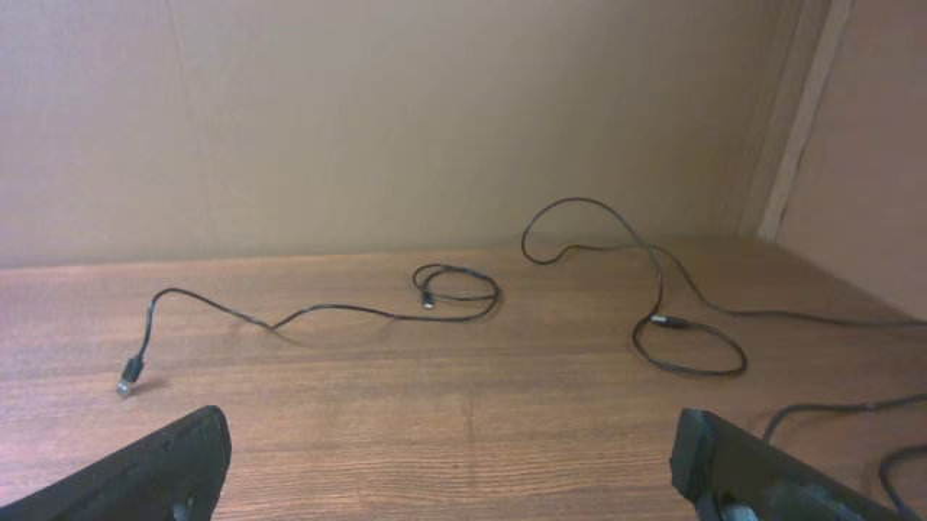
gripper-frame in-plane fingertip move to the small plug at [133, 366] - left: 26.8 cm, down: 16.7 cm
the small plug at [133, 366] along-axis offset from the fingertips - 23.6 cm
